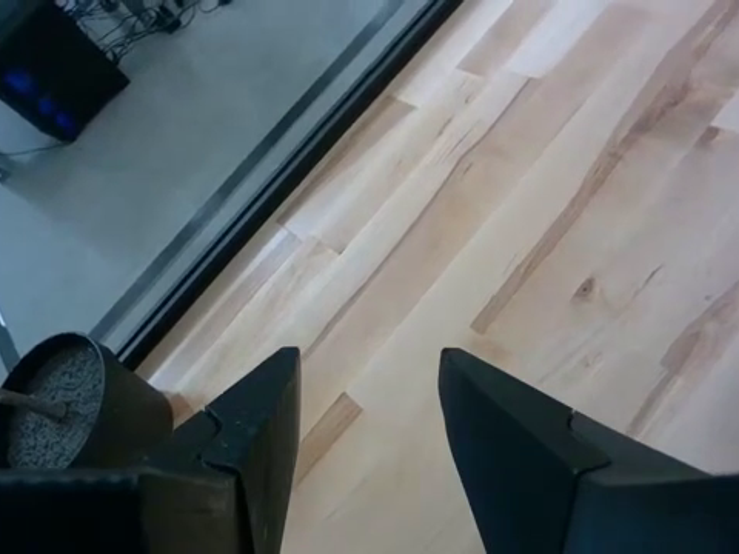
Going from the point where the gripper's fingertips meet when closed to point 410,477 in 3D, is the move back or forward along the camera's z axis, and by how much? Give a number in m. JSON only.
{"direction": "forward", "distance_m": 0.227}

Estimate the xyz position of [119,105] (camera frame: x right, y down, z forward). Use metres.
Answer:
(-1.289, -0.885, 2.461)

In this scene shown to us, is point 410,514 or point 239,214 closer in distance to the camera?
point 410,514

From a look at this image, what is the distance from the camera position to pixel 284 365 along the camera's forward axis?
0.308ft

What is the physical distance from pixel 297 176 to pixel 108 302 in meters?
1.64

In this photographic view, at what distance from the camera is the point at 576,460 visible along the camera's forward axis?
63 mm

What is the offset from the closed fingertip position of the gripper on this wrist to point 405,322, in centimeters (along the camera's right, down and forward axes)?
(2.7, 1.5, 28.1)

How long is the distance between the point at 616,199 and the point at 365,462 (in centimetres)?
26.3

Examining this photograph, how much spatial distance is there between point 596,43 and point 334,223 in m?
0.28

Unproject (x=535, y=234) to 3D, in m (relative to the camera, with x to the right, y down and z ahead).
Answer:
(0.124, -0.032, 0.388)

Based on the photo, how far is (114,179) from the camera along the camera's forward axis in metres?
2.18

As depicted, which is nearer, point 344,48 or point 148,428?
point 148,428

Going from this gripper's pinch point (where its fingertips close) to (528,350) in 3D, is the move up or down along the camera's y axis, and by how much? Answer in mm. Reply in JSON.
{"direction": "down", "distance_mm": 30}

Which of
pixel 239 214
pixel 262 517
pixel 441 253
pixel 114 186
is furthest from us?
pixel 114 186

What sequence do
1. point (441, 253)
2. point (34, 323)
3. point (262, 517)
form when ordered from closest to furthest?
point (262, 517) < point (441, 253) < point (34, 323)

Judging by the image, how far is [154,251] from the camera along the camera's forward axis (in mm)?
1868

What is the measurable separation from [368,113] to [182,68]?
2282 mm

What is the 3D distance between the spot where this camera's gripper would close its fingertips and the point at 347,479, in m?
0.27

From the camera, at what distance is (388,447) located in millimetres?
351

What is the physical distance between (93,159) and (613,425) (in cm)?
257.7

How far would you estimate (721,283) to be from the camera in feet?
1.08

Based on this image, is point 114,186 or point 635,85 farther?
point 114,186

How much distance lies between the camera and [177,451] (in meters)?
0.06

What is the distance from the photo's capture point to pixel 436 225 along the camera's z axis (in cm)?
42.1

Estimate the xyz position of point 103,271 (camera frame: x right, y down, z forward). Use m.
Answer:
(-1.069, -0.022, 1.915)

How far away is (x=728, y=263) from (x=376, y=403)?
247 millimetres

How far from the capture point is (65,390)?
368mm
